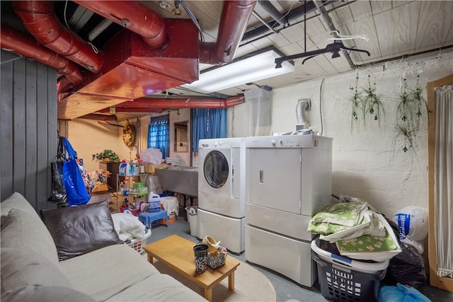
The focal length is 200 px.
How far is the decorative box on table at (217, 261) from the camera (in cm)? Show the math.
Edge pixels: (207, 260), (225, 260)
Real size ≈ 16.5 cm
Size in the image = 225 − 207 = 18 px
Distance = focal length × real size / size in the image = 200 × 16.5 / 18 = 183.3 cm
